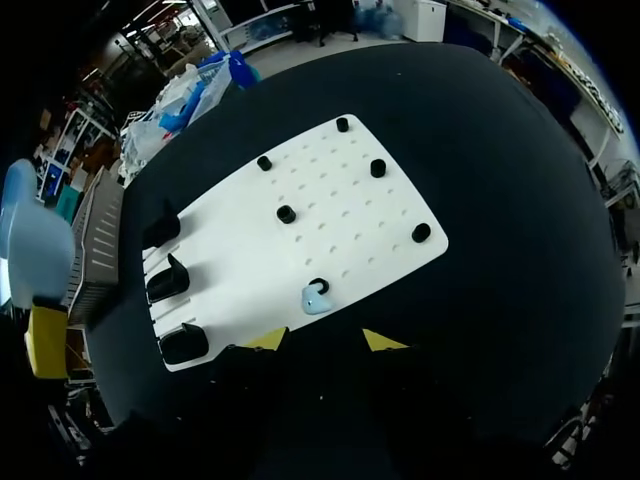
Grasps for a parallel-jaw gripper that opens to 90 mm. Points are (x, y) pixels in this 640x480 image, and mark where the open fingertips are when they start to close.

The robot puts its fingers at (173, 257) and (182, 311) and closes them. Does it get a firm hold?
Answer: Yes

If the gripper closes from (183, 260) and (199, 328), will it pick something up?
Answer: No

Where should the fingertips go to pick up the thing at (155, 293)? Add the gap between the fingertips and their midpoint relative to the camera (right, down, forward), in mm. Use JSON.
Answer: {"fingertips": [[172, 252], [185, 315]], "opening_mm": 66, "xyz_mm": [-140, 30, 164]}

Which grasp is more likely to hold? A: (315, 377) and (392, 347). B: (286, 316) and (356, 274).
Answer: B

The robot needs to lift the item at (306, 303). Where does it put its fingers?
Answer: [[295, 304], [346, 286]]

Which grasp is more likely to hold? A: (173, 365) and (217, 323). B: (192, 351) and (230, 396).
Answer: A

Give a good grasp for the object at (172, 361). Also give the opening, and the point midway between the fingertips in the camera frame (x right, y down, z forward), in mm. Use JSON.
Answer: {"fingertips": [[181, 319], [200, 370]], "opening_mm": 51, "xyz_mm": [-122, 85, 150]}

